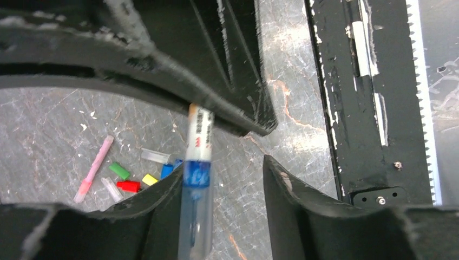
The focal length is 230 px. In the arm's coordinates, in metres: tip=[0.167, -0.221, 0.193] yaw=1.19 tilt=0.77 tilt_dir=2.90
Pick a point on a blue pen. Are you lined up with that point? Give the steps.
Blue pen: pixel (196, 220)
Spot straight below the gripper: (230, 159)
Offset right in the image ≈ -0.006 m
Offset up in the image ≈ -0.013 m
Image right, in the arm's axes = (cos(yaw), sin(yaw)) = (cos(1.19), sin(1.19)) = (0.372, 0.928)
Image up, in the arm's axes = (-sin(yaw), cos(yaw)) = (-0.928, 0.372)
Move = offset right × image right + offset up × image up = -0.006 × (0.372, 0.928) + (-0.013) × (-0.928, 0.372) = (0.010, -0.010) m
New position = tip + move = (0.167, -0.221) + (0.010, -0.010) = (0.177, -0.231) m
Length of the move = √(0.010² + (-0.010)²) = 0.014 m
Lined up (within 0.02 m)? 0.014 < 0.02, so yes
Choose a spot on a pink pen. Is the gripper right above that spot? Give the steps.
Pink pen: pixel (86, 182)
Spot straight below the gripper: (230, 159)
Offset right in the image ≈ -0.246 m
Offset up in the image ≈ -0.081 m
Image right, in the arm's axes = (cos(yaw), sin(yaw)) = (cos(1.19), sin(1.19)) = (0.372, 0.928)
Image up, in the arm's axes = (-sin(yaw), cos(yaw)) = (-0.928, 0.372)
Move = offset right × image right + offset up × image up = -0.246 × (0.372, 0.928) + (-0.081) × (-0.928, 0.372) = (-0.016, -0.258) m
New position = tip + move = (0.167, -0.221) + (-0.016, -0.258) = (0.151, -0.479) m
Length of the move = √((-0.016)² + (-0.258)²) = 0.258 m
Lined up (within 0.02 m)? 0.258 ≥ 0.02, so no
